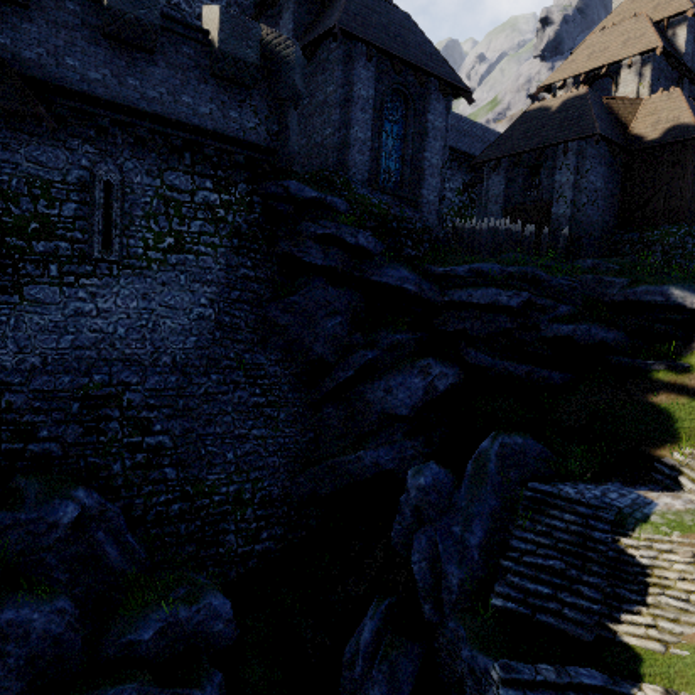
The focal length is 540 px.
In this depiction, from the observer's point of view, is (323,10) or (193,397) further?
(323,10)

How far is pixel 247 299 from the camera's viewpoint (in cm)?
1803

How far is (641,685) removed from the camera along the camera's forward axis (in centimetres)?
972

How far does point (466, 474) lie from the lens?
1505 centimetres

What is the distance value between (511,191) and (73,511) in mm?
24298

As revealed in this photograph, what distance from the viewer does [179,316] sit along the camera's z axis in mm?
16855

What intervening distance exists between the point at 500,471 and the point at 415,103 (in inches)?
586

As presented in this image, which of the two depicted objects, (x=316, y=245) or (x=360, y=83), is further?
(x=360, y=83)

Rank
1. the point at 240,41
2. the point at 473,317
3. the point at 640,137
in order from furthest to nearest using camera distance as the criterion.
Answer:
the point at 640,137, the point at 473,317, the point at 240,41

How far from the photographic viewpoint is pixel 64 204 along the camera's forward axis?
1480 cm

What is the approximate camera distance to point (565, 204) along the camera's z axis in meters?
25.2

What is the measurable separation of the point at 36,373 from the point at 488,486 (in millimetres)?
12560

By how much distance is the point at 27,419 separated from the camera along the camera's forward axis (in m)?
14.2

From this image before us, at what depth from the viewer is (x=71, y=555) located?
42.9 ft

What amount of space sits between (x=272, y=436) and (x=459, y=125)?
1249 inches

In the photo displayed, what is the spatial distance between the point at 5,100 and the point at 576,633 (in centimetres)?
1752

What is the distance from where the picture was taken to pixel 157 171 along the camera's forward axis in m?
16.2

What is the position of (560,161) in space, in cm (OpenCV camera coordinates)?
(999, -865, 2551)

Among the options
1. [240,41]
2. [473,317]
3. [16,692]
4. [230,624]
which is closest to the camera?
[16,692]

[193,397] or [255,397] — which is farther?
[255,397]

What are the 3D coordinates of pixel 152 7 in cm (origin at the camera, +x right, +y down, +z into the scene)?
(-520, -905, 1499)

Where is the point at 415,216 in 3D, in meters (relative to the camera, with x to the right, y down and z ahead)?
(2.78, -5.23, 22.05)

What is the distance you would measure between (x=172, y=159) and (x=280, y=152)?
3538 millimetres
